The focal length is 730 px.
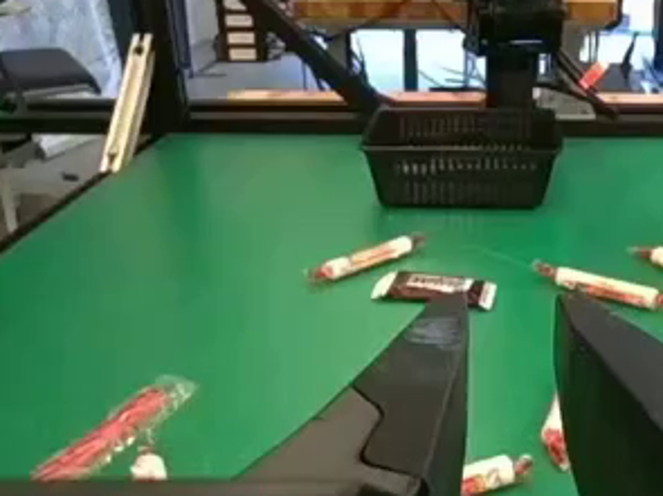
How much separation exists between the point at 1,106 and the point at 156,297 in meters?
0.572

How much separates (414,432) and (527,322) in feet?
1.159

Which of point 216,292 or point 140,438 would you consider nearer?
point 140,438

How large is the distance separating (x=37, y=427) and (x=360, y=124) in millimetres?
479

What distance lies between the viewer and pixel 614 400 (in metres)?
0.077

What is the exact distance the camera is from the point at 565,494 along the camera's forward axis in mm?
290

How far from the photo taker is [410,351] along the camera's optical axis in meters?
0.085

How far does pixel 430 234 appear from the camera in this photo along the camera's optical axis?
532mm

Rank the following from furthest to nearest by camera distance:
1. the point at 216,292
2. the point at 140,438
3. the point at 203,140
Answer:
the point at 203,140 → the point at 216,292 → the point at 140,438

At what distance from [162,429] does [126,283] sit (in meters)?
0.156

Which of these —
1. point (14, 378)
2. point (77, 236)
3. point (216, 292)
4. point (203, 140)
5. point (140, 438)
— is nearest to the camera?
point (140, 438)

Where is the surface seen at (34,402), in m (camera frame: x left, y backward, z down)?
(0.143, -0.393, 0.076)

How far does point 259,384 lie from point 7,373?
0.138 m

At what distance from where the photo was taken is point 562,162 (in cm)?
64.3

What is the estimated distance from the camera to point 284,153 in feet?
2.369

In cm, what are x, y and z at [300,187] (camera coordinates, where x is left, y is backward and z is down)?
(2.4, -63.0, -5.2)

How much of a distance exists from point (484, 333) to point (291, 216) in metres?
0.219

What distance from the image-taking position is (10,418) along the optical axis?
1.260ft

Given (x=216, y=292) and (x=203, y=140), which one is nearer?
(x=216, y=292)

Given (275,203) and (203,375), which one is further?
(275,203)

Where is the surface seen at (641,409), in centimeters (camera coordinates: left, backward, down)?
(-3.0, -6.9, 1.6)

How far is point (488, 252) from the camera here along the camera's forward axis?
0.494m

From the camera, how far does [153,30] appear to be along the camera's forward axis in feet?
2.616
